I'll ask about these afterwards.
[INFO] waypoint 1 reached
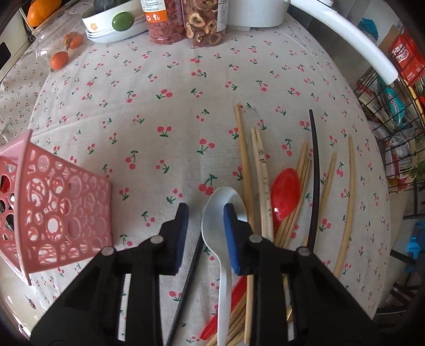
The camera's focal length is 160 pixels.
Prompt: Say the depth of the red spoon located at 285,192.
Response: Estimated at 12.5 centimeters.

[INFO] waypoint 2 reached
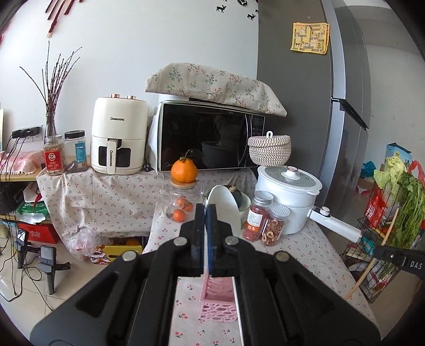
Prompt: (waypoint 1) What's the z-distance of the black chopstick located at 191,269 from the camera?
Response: 11.5 centimeters, roughly.

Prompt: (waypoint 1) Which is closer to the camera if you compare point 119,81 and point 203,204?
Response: Point 203,204 sits closer.

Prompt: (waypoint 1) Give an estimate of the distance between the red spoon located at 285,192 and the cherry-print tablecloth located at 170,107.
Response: The distance is about 13.5 centimeters.

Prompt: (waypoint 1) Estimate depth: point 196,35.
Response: Maybe 16.3 centimeters.

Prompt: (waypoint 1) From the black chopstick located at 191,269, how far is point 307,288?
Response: It comes to 9.5 centimeters.

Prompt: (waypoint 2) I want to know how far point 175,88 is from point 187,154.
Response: approx 24.3 centimeters

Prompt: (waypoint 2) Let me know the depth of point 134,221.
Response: Around 60.0 centimeters.

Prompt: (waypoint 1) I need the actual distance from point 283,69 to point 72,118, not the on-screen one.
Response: Close to 28.6 centimeters.

